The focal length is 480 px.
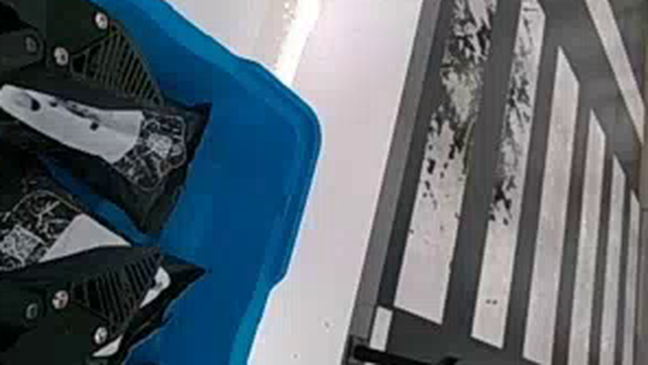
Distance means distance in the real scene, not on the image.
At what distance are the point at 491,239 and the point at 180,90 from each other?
2490mm

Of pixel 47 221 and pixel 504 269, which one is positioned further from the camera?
pixel 504 269

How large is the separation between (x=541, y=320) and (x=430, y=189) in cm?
165.5

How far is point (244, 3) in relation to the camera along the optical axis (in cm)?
38.8

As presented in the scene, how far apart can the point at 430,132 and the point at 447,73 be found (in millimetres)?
333

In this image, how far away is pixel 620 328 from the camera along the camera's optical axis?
4825 millimetres

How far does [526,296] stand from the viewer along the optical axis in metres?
2.936

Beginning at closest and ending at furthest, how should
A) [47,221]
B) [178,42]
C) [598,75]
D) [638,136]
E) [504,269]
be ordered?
[47,221], [178,42], [504,269], [598,75], [638,136]

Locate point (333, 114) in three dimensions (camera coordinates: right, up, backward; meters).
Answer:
(0.009, 0.067, -0.469)

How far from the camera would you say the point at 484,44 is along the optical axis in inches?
100.13

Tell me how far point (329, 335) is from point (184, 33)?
309 millimetres

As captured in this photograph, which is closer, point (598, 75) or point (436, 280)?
point (436, 280)

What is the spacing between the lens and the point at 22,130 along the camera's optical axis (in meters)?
0.223

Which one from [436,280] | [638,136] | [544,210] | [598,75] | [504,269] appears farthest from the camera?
[638,136]

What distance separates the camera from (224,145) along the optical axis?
35.0cm

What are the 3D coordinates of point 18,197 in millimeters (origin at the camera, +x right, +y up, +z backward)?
(-155, -8, -237)

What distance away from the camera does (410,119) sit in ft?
6.508

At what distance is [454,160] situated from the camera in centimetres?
226.0

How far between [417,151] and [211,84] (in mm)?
1776

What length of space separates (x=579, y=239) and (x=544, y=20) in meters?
1.733

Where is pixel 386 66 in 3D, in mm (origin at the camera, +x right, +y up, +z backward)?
(70, 132, -538)

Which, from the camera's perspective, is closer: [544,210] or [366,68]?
[366,68]

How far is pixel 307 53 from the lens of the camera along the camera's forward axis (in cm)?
44.1
